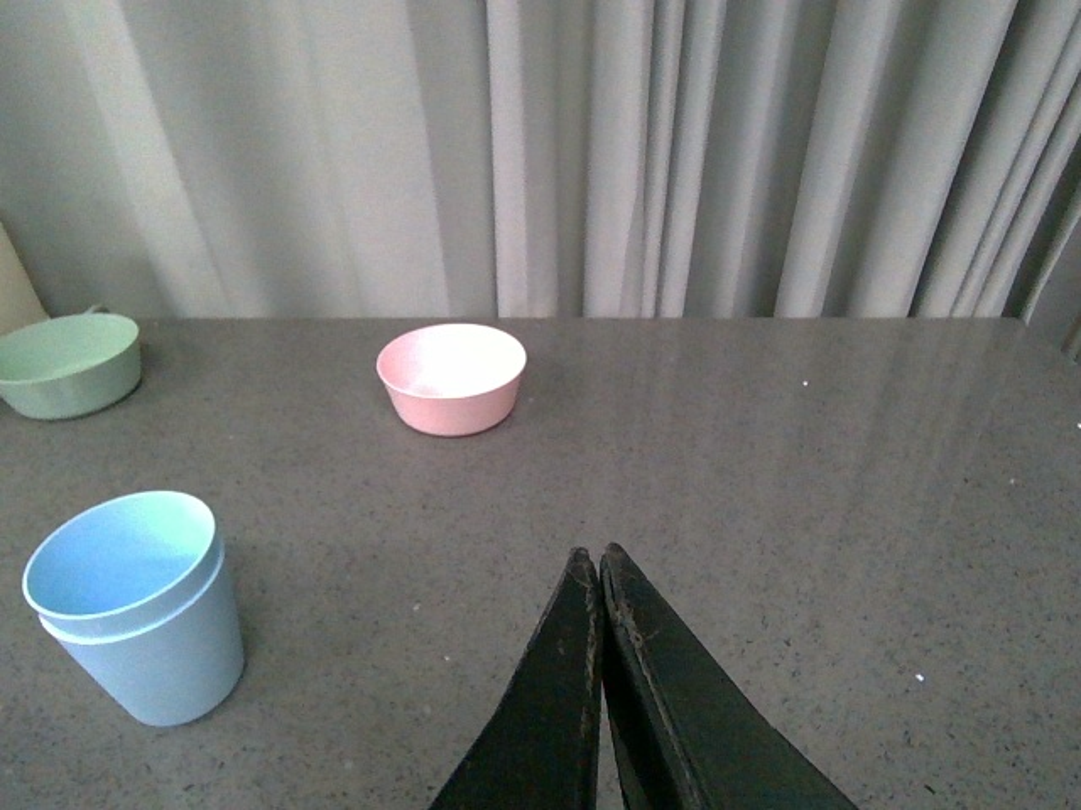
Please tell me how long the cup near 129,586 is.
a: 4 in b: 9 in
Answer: a
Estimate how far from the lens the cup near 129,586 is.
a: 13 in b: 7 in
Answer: a
